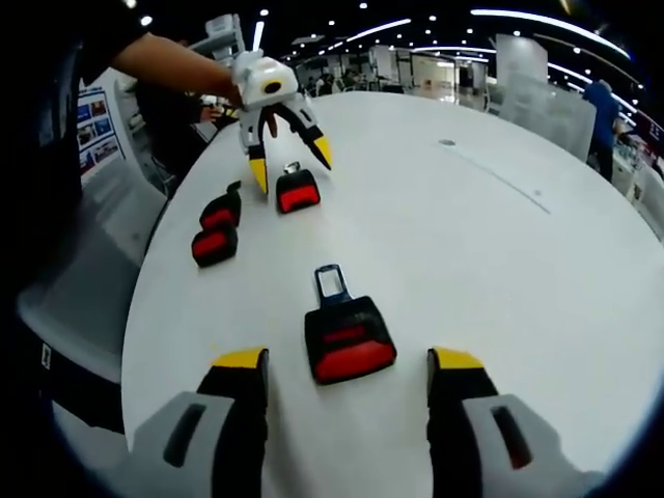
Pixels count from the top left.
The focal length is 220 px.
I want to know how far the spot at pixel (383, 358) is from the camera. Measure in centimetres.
Roughly 10.8 centimetres from the viewpoint.
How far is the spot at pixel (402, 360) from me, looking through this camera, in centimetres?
I'd estimate 12.6 centimetres.
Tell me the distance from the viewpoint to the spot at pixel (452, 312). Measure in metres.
The camera is 0.141 metres from the spot at pixel (452, 312).
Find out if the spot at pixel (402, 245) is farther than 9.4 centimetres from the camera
Yes.
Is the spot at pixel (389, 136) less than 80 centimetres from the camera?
Yes.
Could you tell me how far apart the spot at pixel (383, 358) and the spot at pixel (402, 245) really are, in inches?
approx 4.4 inches
